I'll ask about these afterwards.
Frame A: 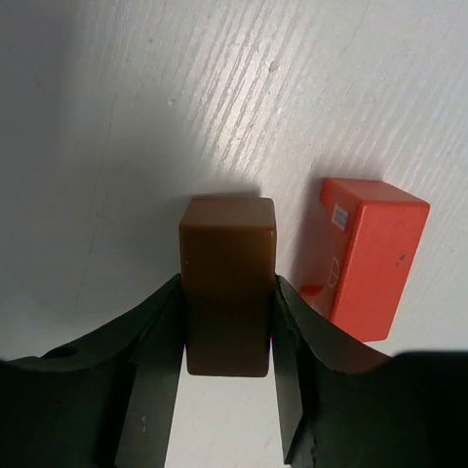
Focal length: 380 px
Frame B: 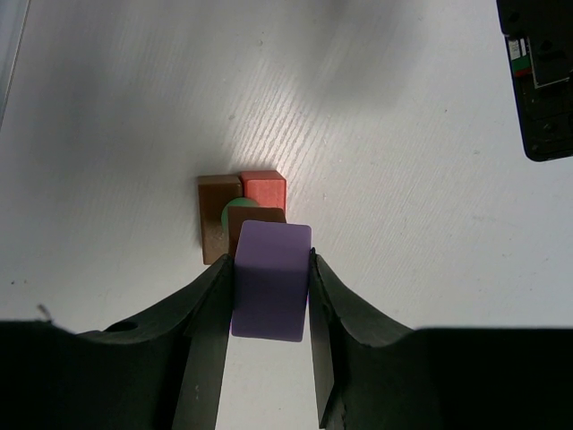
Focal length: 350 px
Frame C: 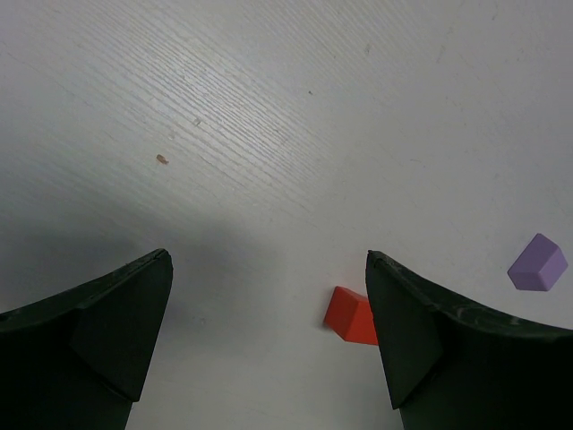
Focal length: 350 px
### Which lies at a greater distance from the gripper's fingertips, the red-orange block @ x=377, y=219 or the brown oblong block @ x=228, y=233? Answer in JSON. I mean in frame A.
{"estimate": "red-orange block"}

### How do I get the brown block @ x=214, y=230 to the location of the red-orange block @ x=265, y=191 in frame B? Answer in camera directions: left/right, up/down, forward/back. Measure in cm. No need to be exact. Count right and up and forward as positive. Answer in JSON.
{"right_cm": 4, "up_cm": 3, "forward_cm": 0}

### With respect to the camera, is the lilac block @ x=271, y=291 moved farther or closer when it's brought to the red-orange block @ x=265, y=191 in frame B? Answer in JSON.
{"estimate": "farther"}

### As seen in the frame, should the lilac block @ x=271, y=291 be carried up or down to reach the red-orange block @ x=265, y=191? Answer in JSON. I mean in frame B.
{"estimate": "up"}

